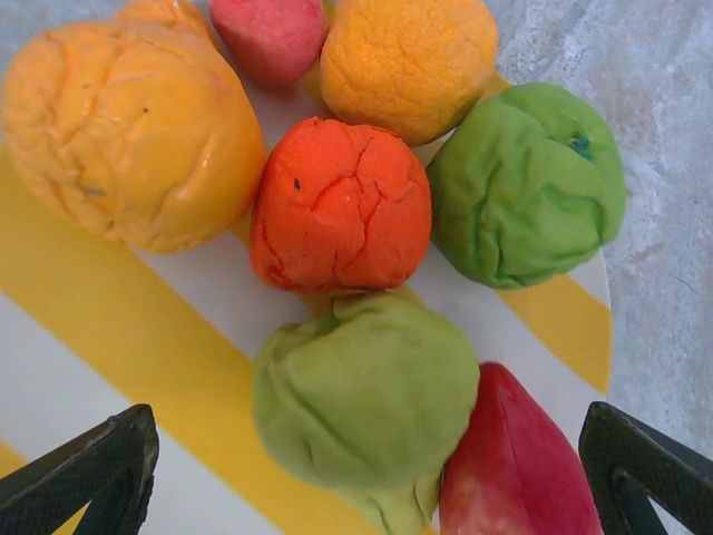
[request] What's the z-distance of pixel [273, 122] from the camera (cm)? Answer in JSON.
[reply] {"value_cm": 17.1}
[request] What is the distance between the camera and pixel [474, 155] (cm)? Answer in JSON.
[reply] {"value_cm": 14.1}
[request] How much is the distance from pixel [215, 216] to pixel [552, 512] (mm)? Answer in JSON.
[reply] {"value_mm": 127}
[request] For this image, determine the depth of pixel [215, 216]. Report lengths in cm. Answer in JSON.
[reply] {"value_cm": 11.9}
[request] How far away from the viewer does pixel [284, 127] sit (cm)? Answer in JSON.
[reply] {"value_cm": 17.3}
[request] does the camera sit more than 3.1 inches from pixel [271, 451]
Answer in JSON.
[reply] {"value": true}
